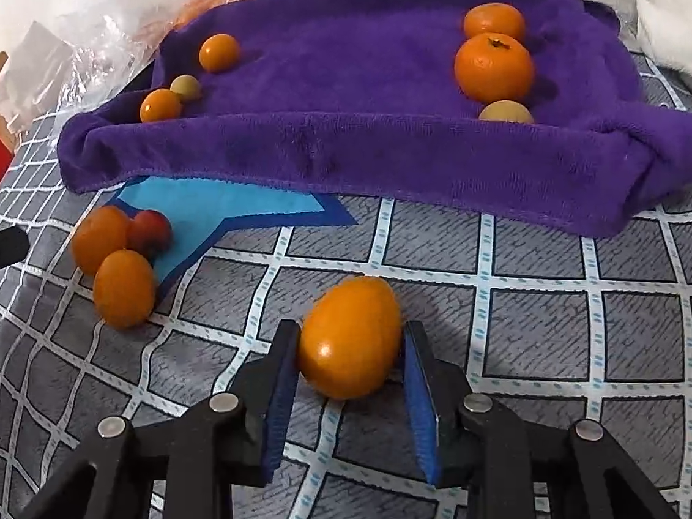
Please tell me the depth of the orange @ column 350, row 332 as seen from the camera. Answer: approx. 10.4 centimetres
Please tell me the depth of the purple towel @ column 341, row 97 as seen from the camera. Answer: approx. 21.5 centimetres
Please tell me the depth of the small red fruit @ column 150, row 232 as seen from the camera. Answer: approx. 16.9 centimetres
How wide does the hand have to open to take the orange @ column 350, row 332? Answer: approx. 3.0 centimetres
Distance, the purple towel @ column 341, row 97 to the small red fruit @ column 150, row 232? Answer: approx. 13.2 centimetres
